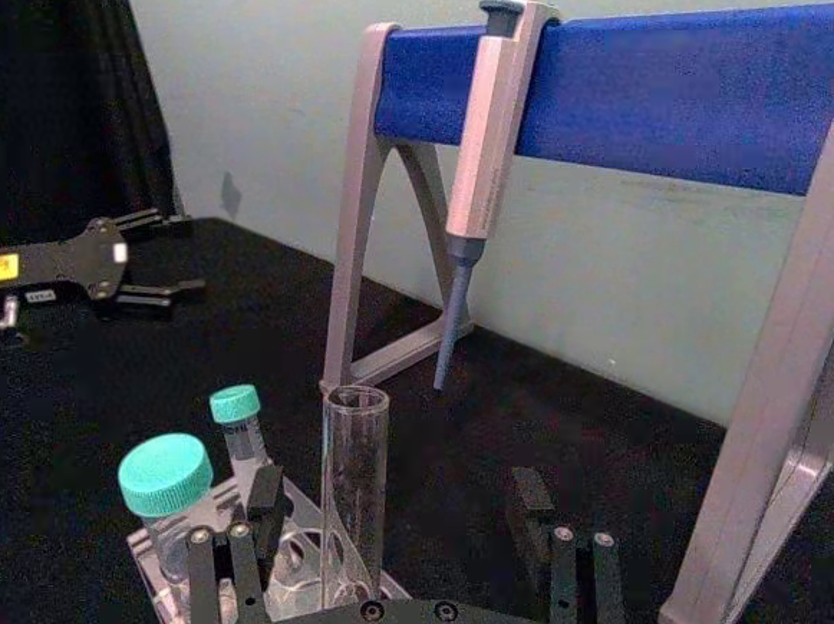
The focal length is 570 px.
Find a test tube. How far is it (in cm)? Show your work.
Pixel: (353, 471)
Opposite edges: (321, 496), (383, 497)
Span in the image = sqrt((383 - 321)^2 + (497 - 496)^2) = 62 px
Real span: about 1.7 cm
Depth = focal length * real span / span in the image = 570 * 1.7 / 62 = 15.6 cm
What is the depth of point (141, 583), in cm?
31.4
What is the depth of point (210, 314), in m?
0.621
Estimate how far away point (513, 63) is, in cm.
27.8
